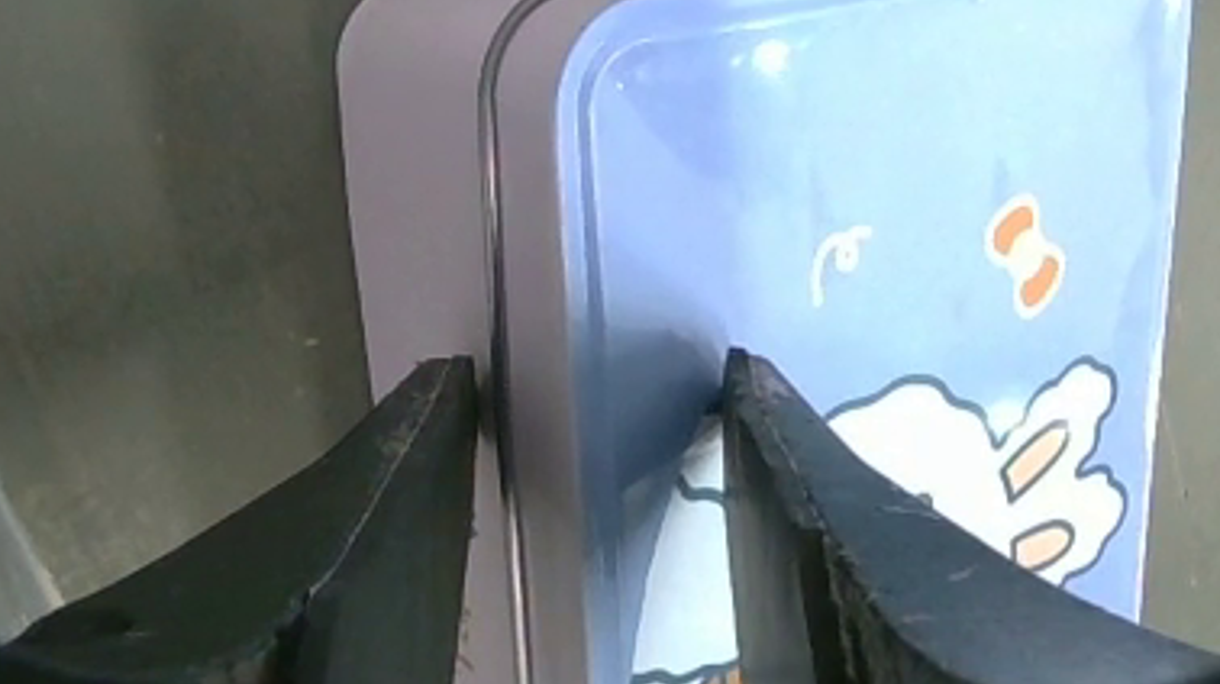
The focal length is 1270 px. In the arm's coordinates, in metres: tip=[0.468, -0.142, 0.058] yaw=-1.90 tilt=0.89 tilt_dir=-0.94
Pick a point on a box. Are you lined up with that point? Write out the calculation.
Box: at (866, 159)
Going straight down, the gripper lands at: (592, 390)
Gap right in the image ~ 0.033 m
Gap up in the image ~ 0.026 m
Image right, in the arm's axes = (cos(yaw), sin(yaw)) = (cos(-1.90), sin(-1.90)) = (-0.323, -0.946)
Image up, in the arm's axes = (-sin(yaw), cos(yaw)) = (0.946, -0.323)
Move = gap right * image right + gap up * image up = 0.033 * (-0.323, -0.946) + 0.026 * (0.946, -0.323) = (0.014, -0.040) m
Target = tip + move = (0.468, -0.142) + (0.014, -0.040) = (0.482, -0.182) m
Length of the move = sqrt(0.014**2 + (-0.040)**2) = 0.042 m
Lined up (within 0.02 m)? 0.042 >= 0.02, so no
